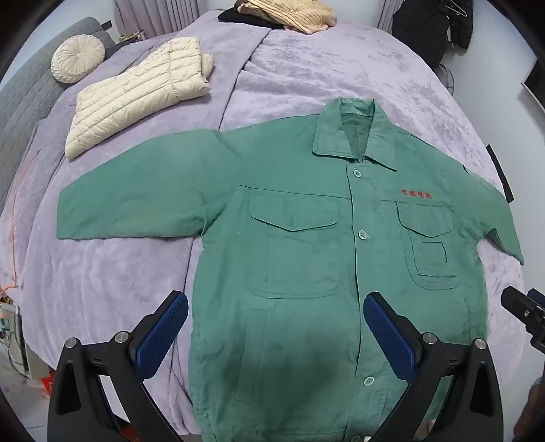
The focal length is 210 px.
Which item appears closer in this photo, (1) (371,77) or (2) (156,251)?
(2) (156,251)

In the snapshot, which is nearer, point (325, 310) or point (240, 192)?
point (325, 310)

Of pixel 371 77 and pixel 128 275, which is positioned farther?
pixel 371 77

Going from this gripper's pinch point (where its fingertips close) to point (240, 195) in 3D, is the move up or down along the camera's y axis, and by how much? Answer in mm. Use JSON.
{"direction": "up", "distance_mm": 95}

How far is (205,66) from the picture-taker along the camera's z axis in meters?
0.419

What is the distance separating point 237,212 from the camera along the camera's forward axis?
33.7cm

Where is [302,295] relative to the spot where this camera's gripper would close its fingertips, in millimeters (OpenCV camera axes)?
(40, 54, 150)

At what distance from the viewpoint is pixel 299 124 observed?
439mm

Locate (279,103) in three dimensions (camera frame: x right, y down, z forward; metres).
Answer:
(0.013, -0.337, 0.486)

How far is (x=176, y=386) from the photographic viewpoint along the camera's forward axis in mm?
239

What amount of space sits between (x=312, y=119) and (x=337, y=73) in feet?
1.076

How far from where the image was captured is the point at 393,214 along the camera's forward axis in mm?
344

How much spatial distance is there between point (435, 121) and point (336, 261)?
0.626 metres

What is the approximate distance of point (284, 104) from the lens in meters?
0.482

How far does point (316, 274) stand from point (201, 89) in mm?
486

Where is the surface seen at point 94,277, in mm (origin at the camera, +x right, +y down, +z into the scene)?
(-370, 97, 311)

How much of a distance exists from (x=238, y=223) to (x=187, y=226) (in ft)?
0.282

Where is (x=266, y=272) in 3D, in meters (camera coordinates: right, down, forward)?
(-0.011, 0.059, 0.295)

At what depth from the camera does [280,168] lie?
0.374 meters

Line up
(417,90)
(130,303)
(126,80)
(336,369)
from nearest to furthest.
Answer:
(336,369), (130,303), (126,80), (417,90)

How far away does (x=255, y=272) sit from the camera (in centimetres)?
29.4

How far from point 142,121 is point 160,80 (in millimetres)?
124

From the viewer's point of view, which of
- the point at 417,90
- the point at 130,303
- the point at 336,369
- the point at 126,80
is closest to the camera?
the point at 336,369

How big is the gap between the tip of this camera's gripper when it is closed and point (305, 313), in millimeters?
166

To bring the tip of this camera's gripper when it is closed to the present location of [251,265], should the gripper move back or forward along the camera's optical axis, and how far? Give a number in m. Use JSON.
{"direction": "forward", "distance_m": 0.167}

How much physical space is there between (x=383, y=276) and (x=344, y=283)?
65 millimetres

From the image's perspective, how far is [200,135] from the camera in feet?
1.297
